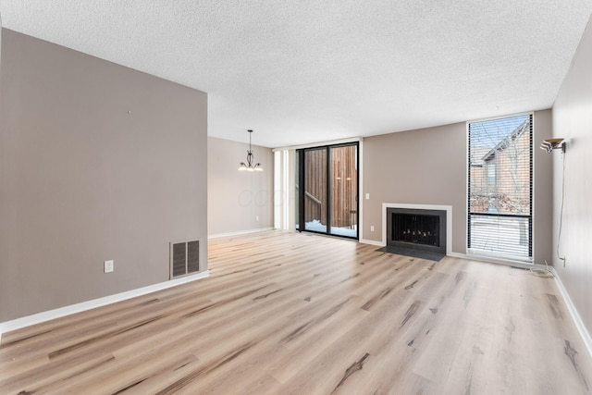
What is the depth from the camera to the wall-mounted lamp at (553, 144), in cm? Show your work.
Edge pixels: (540, 146), (566, 145)
Actual size parallel to the image plane ~ 30.1 cm
Size in the image = sqrt((566 - 540)**2 + (146 - 145)**2) = 26 px
Focal length ~ 260 px
Depth = focal length * actual size / size in the image = 260 * 30.1 / 26 = 301.0 cm
